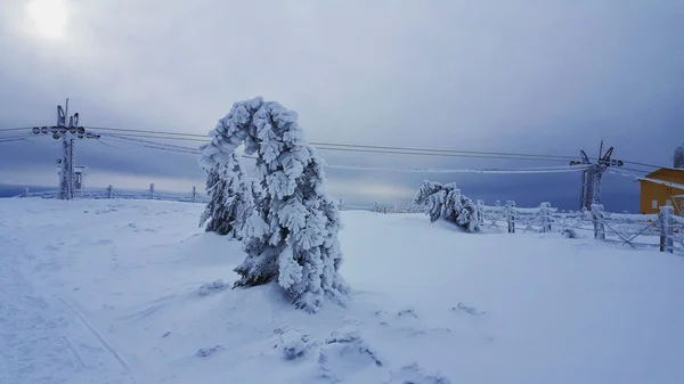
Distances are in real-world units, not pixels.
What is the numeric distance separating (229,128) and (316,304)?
4094 mm

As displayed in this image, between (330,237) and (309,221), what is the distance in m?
0.62

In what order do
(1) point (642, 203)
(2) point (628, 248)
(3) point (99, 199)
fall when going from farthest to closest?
1. (1) point (642, 203)
2. (3) point (99, 199)
3. (2) point (628, 248)

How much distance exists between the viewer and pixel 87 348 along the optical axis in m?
5.47

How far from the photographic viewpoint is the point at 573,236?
12664 mm

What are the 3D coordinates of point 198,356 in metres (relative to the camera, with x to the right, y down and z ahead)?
(-2.23, 2.56, 5.21)

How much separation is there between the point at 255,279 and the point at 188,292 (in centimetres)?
215

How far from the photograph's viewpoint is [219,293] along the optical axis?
24.6 feet

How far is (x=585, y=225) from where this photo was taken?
2089 centimetres

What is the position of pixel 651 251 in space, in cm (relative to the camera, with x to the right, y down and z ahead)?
(885, 169, 955)

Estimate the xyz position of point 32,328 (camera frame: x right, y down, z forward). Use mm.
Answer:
(-5575, 2464, 6016)

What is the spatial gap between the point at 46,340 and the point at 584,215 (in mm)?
21870

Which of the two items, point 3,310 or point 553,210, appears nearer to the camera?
point 3,310

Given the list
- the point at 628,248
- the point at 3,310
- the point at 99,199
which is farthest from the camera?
the point at 99,199

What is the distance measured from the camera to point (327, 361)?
4.57m

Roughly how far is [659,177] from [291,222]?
38.1 metres

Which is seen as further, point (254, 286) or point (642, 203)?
point (642, 203)

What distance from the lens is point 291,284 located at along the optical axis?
21.0 ft

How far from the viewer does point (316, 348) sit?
5066 millimetres

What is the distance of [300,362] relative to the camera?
4.75m

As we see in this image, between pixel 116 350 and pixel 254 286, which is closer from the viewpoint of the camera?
pixel 116 350

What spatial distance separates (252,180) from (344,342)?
4.03m

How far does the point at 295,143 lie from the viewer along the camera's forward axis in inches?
263
